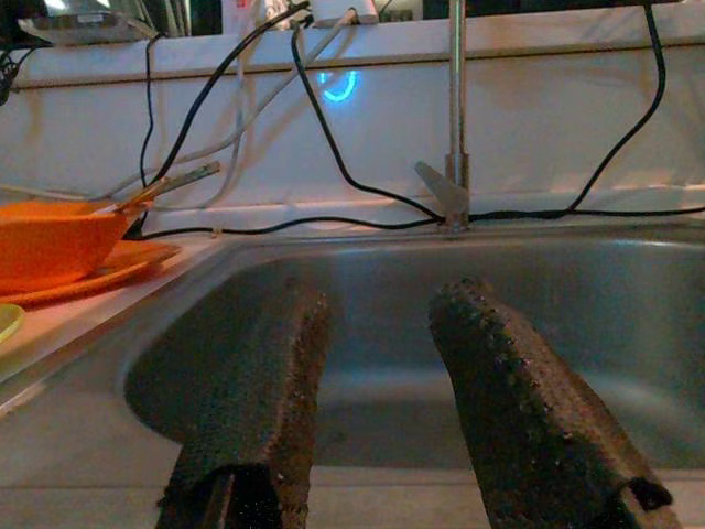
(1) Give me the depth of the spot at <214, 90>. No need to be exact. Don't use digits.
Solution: Fifty-one centimetres.
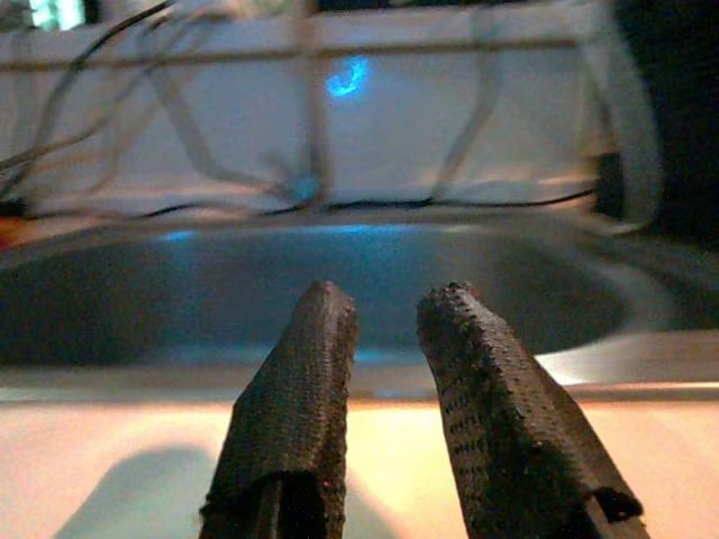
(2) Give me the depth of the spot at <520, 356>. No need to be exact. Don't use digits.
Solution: Seven centimetres.
